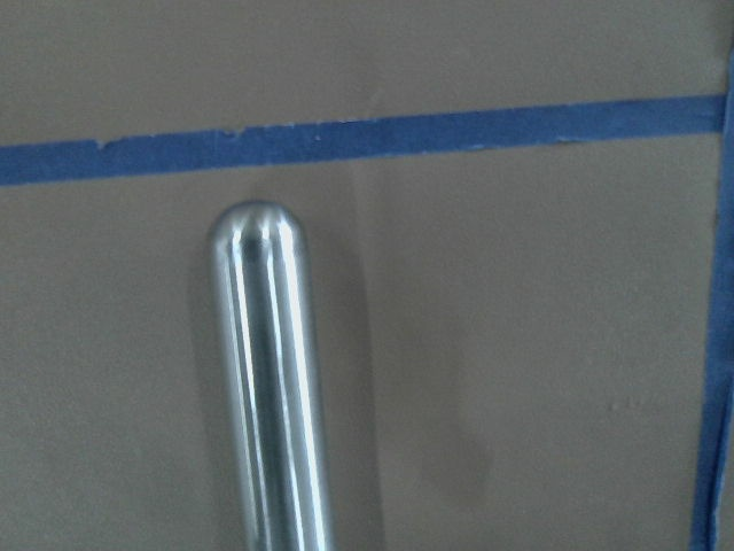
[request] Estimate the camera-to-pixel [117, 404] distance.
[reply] 0.151 metres
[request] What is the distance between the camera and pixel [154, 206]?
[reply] 0.138 metres
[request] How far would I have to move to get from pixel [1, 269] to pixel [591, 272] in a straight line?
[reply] 0.159 metres
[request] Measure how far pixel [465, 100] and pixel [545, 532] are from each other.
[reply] 0.134 metres
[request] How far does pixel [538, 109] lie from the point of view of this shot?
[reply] 0.138 metres
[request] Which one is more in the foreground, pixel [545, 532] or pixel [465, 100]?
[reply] pixel [465, 100]
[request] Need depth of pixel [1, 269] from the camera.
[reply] 0.140 metres
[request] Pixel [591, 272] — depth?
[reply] 0.149 metres
